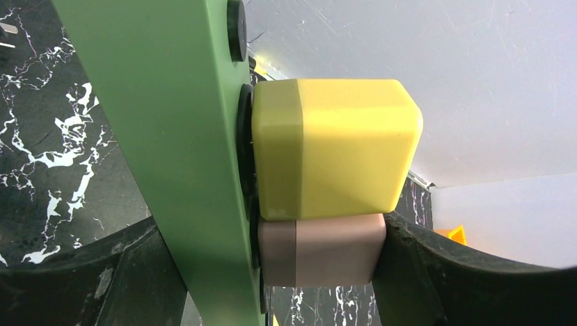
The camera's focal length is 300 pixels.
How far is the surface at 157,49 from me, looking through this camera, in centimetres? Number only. 5.6
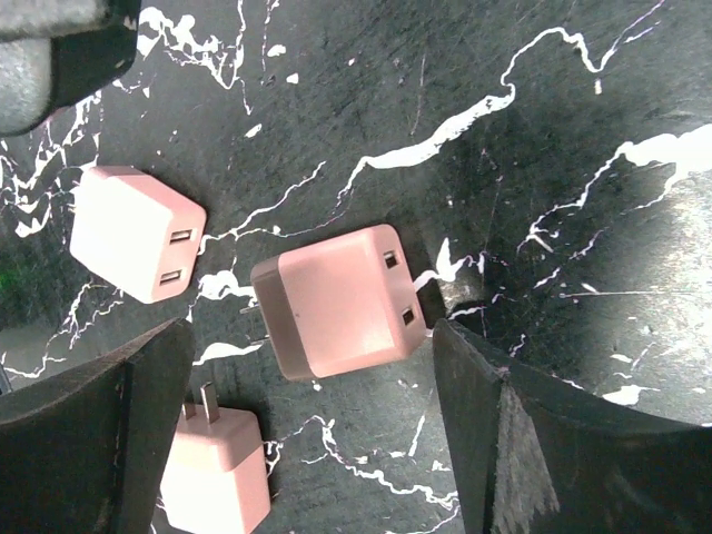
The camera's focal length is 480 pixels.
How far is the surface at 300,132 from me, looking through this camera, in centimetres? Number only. 16.8
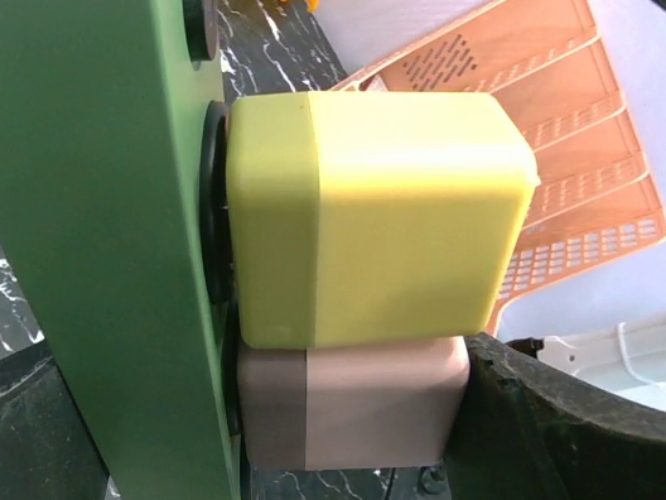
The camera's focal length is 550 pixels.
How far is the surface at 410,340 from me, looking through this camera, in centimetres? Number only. 10.2
